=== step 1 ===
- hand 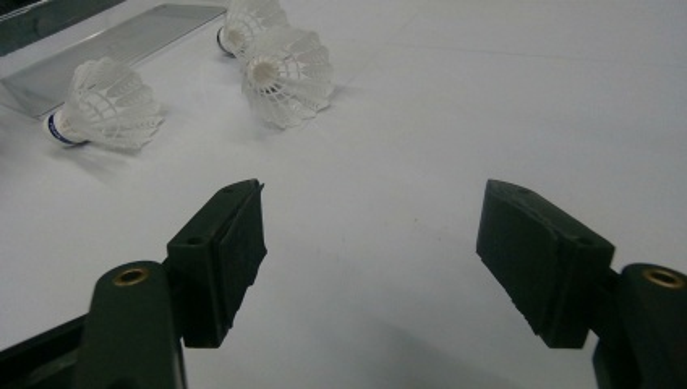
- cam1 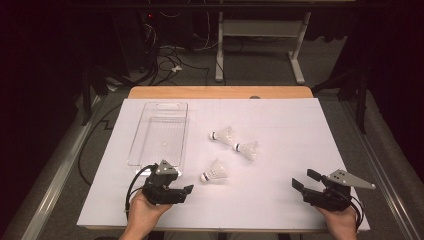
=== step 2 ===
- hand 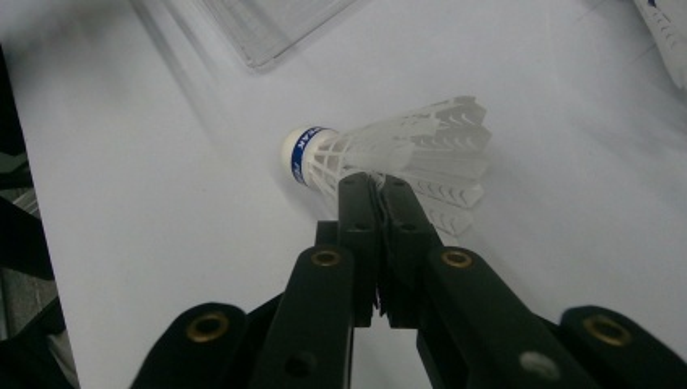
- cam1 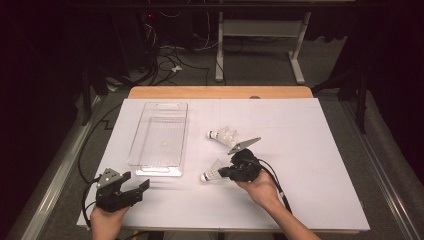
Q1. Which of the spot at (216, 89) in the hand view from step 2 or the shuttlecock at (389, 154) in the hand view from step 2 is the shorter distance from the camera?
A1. It's the shuttlecock at (389, 154) in the hand view from step 2.

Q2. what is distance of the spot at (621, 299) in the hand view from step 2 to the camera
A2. 11.6 cm or so.

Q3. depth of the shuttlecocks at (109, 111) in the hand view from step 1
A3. 26.8 cm, roughly.

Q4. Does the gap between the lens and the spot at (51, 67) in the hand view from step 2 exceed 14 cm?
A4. Yes.

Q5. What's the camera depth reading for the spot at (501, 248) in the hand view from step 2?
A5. About 13.1 cm.

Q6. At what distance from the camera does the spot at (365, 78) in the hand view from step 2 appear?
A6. Looks like 17.7 cm.

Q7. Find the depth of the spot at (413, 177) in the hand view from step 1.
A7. About 18.9 cm from the camera.

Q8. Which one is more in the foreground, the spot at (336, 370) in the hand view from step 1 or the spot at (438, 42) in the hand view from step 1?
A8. The spot at (336, 370) in the hand view from step 1 is closer.

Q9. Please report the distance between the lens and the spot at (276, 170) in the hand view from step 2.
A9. That's 16.9 cm.

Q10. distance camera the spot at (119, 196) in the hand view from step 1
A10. Roughly 21.6 cm.

